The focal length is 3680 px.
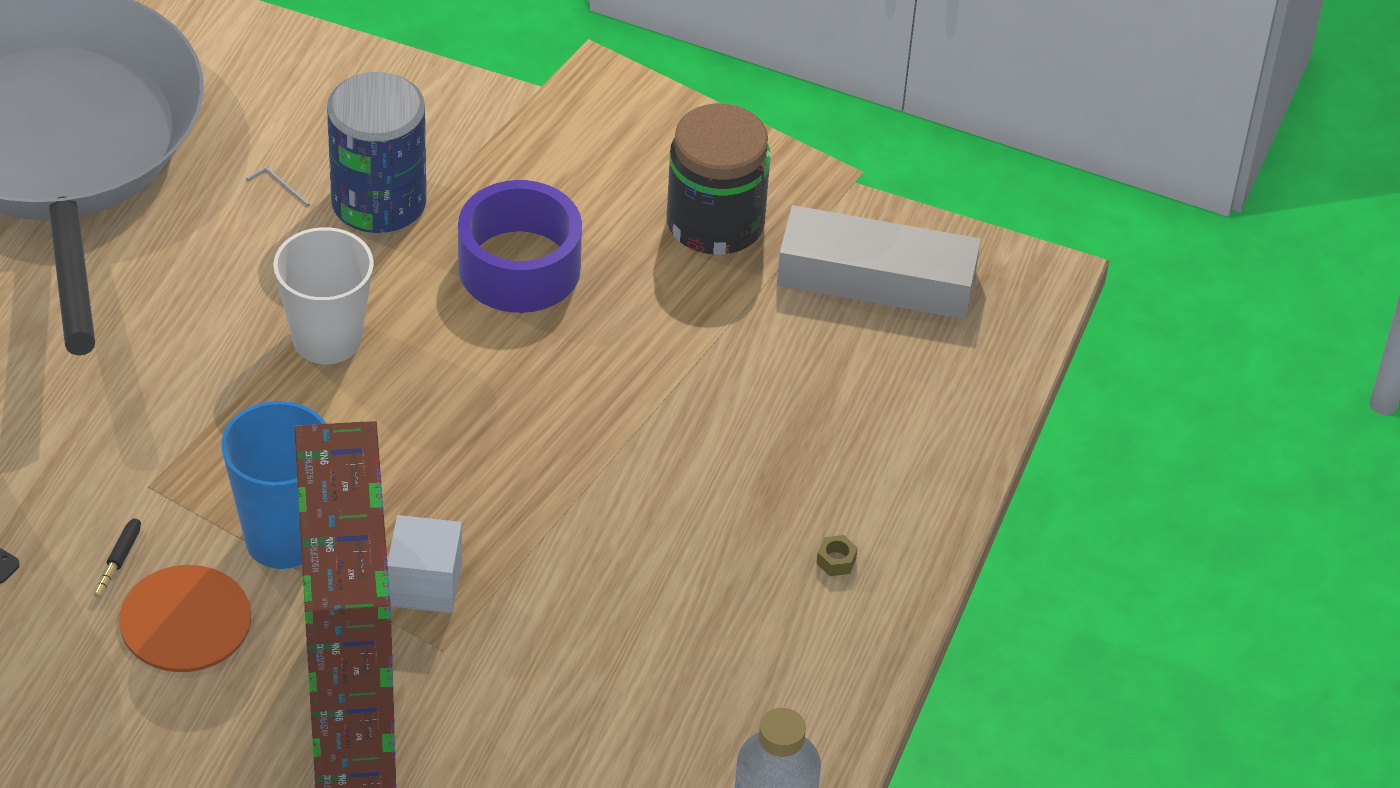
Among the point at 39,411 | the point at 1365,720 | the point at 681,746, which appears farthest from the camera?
the point at 1365,720

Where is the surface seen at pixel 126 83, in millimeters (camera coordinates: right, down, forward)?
(-458, -248, 2939)

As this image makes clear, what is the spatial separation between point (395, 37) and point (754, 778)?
1.713 metres

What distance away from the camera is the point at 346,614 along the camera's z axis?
2.321m

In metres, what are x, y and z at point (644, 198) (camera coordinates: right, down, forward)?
(-0.044, -0.153, 2.886)

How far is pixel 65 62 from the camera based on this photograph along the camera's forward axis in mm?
2951

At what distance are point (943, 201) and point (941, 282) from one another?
1049 mm

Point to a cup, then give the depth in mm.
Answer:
[267, 479], 2635 mm

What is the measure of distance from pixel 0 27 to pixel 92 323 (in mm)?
369

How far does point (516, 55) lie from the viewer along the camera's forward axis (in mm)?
3947

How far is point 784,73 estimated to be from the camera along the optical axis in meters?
3.947

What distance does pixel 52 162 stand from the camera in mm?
2878

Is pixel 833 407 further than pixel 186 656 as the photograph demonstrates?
Yes

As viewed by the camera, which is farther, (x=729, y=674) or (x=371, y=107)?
(x=371, y=107)

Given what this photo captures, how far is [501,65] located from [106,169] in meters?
1.103

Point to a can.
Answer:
(377, 152)

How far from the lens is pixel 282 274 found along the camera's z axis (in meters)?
2.726

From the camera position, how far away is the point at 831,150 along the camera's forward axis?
152.52 inches

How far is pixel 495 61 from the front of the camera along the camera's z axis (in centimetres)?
393.9
